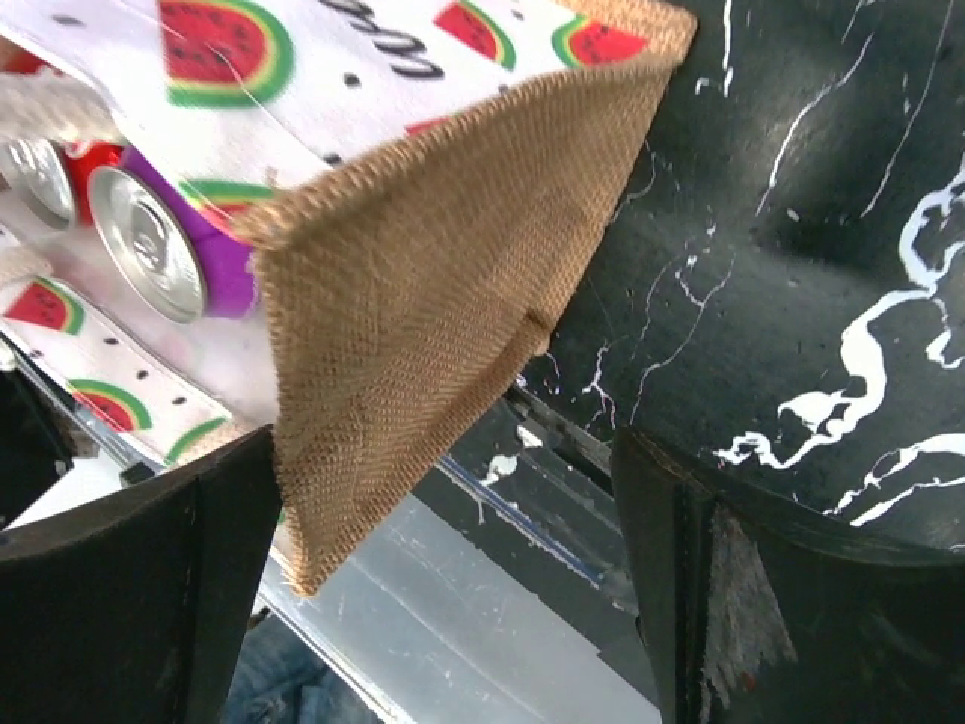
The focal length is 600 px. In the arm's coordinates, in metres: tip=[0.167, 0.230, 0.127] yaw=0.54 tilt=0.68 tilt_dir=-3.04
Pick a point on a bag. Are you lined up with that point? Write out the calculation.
Bag: at (419, 267)
Going straight down, the gripper lands at: (634, 272)
Gap right in the picture ≈ -0.015 m
Gap up in the picture ≈ 0.039 m
Picture right, in the arm's axes = (cos(yaw), sin(yaw)) = (cos(0.54), sin(0.54)) = (0.858, 0.514)
Picture up, in the arm's axes = (-sin(yaw), cos(yaw)) = (-0.514, 0.858)
Move = gap right × picture right + gap up × picture up = -0.015 × (0.858, 0.514) + 0.039 × (-0.514, 0.858) = (-0.033, 0.026) m
New position = tip + move = (0.167, 0.230) + (-0.033, 0.026) = (0.134, 0.256) m
Length of the move = √((-0.033)² + 0.026²) = 0.042 m
Lined up (within 0.02 m)? 0.042 ≥ 0.02, so no
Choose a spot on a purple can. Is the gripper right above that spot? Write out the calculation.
Purple can: at (186, 267)
Going straight down, the gripper lands at: (634, 272)
Gap right in the picture ≈ -0.101 m
Gap up in the picture ≈ 0.018 m
Picture right, in the arm's axes = (cos(yaw), sin(yaw)) = (cos(0.54), sin(0.54)) = (0.858, 0.514)
Picture up, in the arm's axes = (-sin(yaw), cos(yaw)) = (-0.514, 0.858)
Move = gap right × picture right + gap up × picture up = -0.101 × (0.858, 0.514) + 0.018 × (-0.514, 0.858) = (-0.096, -0.036) m
New position = tip + move = (0.167, 0.230) + (-0.096, -0.036) = (0.071, 0.194) m
Length of the move = √((-0.096)² + (-0.036)²) = 0.103 m
Lined up (within 0.02 m)? 0.103 ≥ 0.02, so no
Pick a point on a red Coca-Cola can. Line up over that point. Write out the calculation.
Red Coca-Cola can: at (49, 174)
Going straight down, the gripper lands at: (634, 272)
Gap right in the picture ≈ -0.169 m
Gap up in the picture ≈ 0.036 m
Picture right, in the arm's axes = (cos(yaw), sin(yaw)) = (cos(0.54), sin(0.54)) = (0.858, 0.514)
Picture up, in the arm's axes = (-sin(yaw), cos(yaw)) = (-0.514, 0.858)
Move = gap right × picture right + gap up × picture up = -0.169 × (0.858, 0.514) + 0.036 × (-0.514, 0.858) = (-0.164, -0.056) m
New position = tip + move = (0.167, 0.230) + (-0.164, -0.056) = (0.003, 0.174) m
Length of the move = √((-0.164)² + (-0.056)²) = 0.173 m
Lined up to begin with (within 0.02 m)? 0.173 ≥ 0.02, so no
